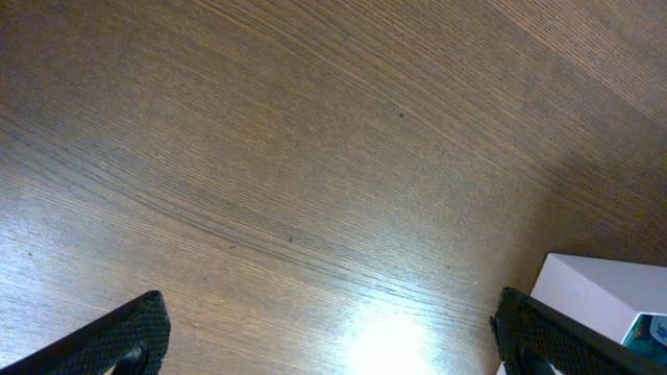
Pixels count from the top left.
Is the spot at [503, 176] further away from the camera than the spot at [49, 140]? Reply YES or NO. YES
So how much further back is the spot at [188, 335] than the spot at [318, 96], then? around 2.0 inches
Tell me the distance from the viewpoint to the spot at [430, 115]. around 11.1 inches
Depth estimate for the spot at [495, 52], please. around 10.8 inches
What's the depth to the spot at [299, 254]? around 12.0 inches
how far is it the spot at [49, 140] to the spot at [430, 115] around 11.6 inches
